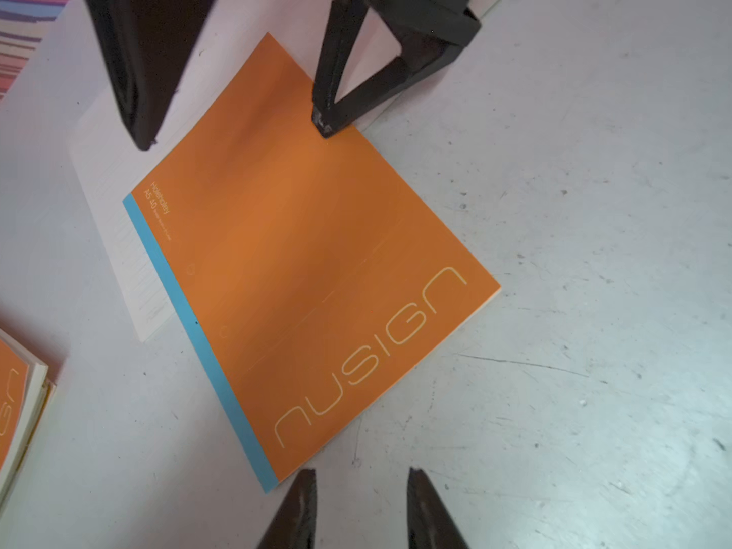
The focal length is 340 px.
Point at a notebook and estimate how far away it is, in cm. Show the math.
Location: (317, 276)
Endpoints: (191, 339), (385, 160)
Size in pixels = √((385 − 191)² + (339 − 160)²) = 264 px
True size ≈ 15.3 cm
Distance from the camera = focal length × true size ÷ size in pixels = 340 × 15.3 ÷ 264 = 19.7 cm
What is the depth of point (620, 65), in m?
0.16
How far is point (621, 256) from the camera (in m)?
0.14
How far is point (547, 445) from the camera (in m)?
0.14
